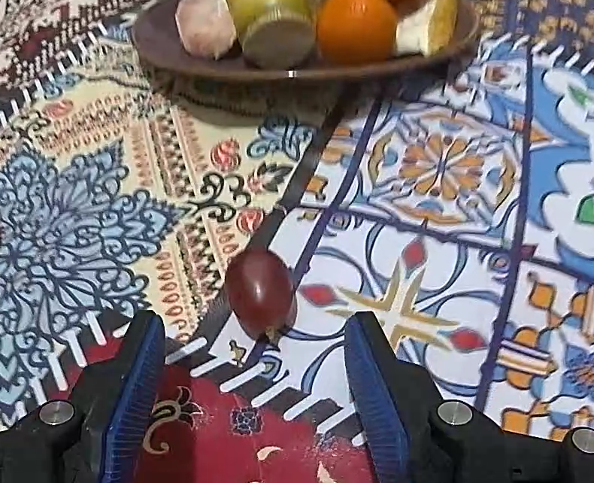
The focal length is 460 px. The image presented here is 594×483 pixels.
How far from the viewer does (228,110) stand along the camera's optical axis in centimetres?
20.7

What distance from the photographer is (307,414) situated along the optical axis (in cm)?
12.3

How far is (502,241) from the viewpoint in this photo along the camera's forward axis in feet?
0.49

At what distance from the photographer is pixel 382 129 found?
7.28 inches

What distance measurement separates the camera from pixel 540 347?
0.417 ft

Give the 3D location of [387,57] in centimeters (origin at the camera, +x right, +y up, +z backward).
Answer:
(4.3, 8.3, -19.8)

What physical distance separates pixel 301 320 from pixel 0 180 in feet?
0.53

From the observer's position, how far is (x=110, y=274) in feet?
0.52

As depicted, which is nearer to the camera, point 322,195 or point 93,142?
point 322,195

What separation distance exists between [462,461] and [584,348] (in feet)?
0.28

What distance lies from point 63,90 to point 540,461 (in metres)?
0.27

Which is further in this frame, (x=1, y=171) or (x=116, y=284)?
(x=1, y=171)

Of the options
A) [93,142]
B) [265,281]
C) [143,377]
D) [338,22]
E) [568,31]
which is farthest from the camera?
[568,31]

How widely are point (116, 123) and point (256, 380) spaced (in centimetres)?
14.5

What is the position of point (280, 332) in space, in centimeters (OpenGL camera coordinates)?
(-0.5, -2.8, -14.0)

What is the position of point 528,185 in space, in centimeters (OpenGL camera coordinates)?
(8.8, 2.0, -16.1)

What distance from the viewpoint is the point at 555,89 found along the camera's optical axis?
190 millimetres

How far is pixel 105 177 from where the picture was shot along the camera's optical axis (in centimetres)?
18.7

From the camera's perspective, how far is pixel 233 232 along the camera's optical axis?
164 mm

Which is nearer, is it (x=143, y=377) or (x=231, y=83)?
(x=143, y=377)

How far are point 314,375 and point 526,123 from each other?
0.452 ft

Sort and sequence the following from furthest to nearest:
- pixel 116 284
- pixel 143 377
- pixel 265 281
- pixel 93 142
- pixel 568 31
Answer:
pixel 568 31, pixel 93 142, pixel 116 284, pixel 265 281, pixel 143 377

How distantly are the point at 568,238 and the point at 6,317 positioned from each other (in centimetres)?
20.3
